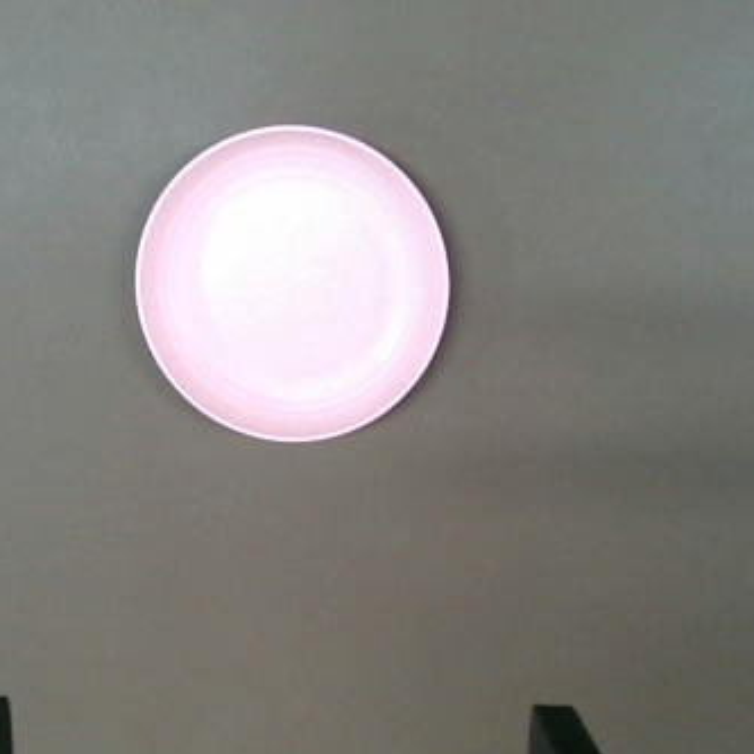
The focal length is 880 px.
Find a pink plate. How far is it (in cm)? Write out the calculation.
Pixel: (290, 254)
Endpoints: (292, 127), (292, 440)
Size in the image = 440 − 127 = 313 px
Actual size ≈ 19.6 cm
Distance = focal length × actual size / size in the image = 880 × 19.6 / 313 = 55.1 cm
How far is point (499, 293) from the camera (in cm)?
56.9
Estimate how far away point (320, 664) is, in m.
0.640
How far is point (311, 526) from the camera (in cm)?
61.4
